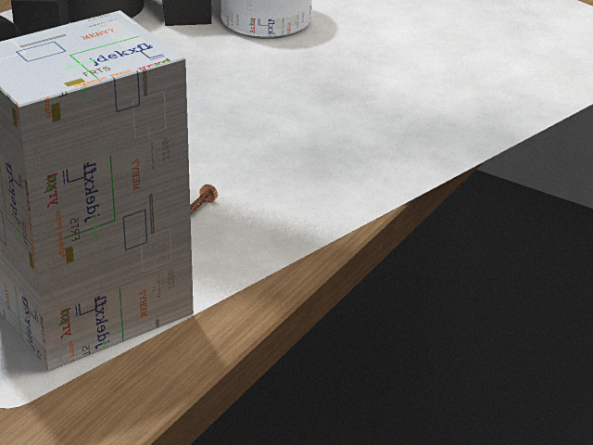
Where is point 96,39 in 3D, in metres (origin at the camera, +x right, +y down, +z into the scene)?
(-0.102, -0.094, 0.669)

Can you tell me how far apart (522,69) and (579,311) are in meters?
1.242

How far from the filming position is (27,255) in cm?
66.9

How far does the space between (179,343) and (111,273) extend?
6.1cm

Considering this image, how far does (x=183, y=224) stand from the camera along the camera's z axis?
27.86 inches

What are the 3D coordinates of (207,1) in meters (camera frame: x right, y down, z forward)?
(-0.072, -0.177, 1.048)

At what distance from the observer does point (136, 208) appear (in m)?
0.682

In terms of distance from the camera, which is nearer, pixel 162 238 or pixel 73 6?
pixel 162 238

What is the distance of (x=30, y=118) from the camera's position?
2.024ft

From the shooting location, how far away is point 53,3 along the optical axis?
39.66 inches

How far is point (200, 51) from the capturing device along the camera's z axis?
1020mm

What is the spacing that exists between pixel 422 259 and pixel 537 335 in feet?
0.885

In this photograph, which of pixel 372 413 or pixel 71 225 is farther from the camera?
pixel 372 413

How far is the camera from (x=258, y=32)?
103.3cm

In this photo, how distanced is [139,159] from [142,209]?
0.101ft

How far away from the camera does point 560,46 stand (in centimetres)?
103.9

